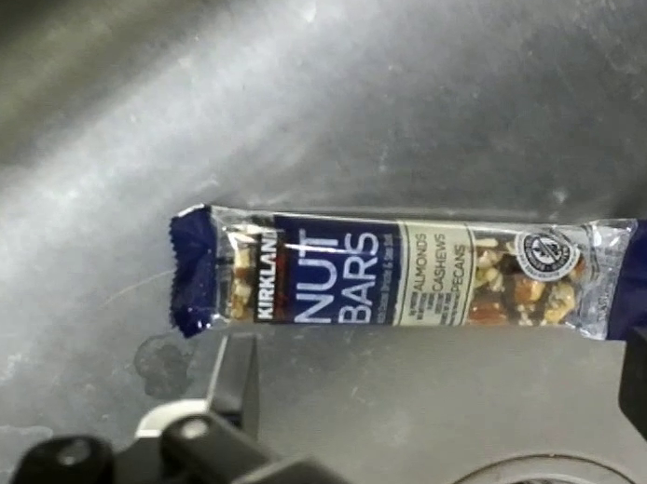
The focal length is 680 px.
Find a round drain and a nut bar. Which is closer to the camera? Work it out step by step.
Round drain: pixel (531, 479), depth: about 26.8 cm
Nut bar: pixel (274, 267), depth: about 20.9 cm
Comparison: 20.9 < 26.8
Answer: nut bar
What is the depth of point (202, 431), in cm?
11.1
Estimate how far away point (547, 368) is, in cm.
24.9
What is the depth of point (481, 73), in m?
0.214
